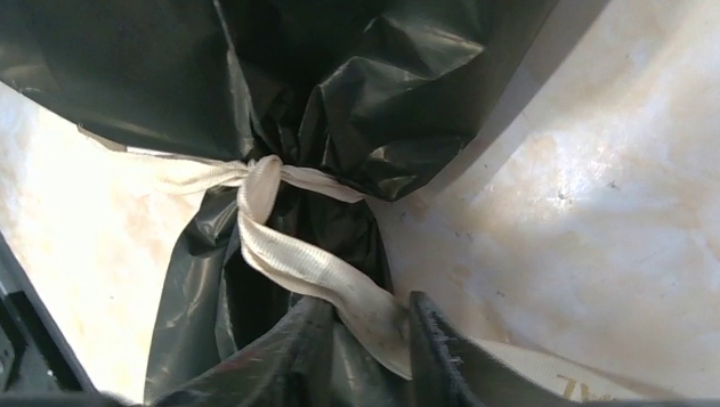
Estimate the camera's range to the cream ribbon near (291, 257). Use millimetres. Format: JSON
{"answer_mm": 133}
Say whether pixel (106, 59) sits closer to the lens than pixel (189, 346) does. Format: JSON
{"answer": true}
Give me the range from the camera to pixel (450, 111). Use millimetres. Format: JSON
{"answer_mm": 142}
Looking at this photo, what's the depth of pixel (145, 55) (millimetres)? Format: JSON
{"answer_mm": 136}
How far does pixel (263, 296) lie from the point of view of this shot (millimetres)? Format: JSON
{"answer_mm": 153}
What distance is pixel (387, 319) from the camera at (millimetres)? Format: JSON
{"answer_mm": 142}
